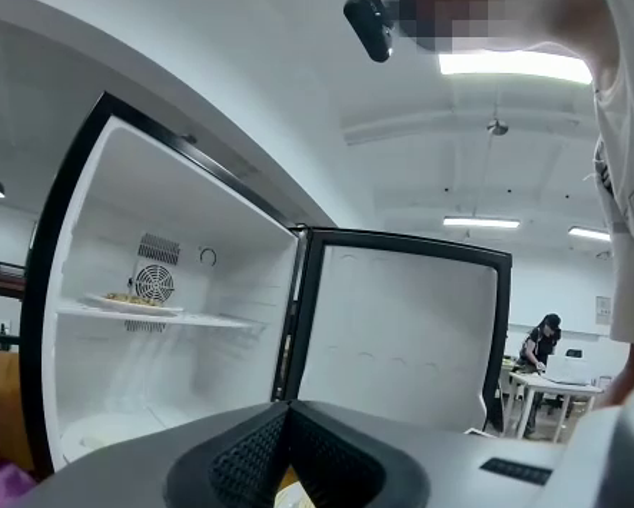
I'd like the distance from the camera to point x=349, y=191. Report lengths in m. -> 3.07 meters
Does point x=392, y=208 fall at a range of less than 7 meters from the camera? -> yes
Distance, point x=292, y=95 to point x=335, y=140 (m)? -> 0.89 meters
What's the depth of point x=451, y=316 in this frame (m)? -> 0.36 meters
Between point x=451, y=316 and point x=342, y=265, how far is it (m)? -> 0.22 meters
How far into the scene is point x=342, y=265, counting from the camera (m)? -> 0.42 meters
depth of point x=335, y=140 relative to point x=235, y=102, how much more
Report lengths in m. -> 1.37 meters
